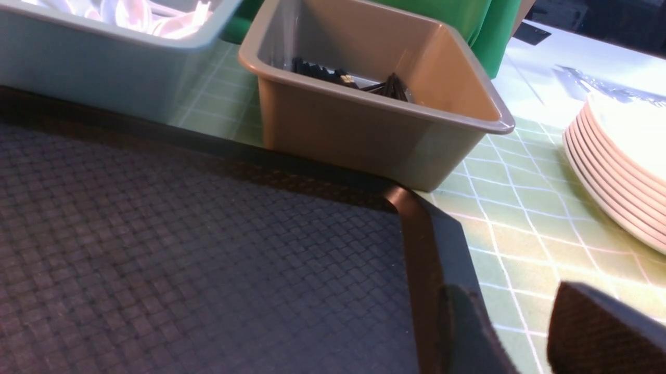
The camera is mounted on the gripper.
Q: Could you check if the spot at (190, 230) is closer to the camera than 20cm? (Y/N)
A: N
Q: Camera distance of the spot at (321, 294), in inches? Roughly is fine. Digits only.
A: 11
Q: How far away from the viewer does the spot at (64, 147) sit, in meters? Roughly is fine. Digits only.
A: 0.35
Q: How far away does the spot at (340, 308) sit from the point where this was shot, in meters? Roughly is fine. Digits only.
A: 0.27
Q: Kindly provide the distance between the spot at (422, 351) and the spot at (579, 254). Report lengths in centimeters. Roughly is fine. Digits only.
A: 19
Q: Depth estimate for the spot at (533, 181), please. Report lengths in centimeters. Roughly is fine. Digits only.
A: 45
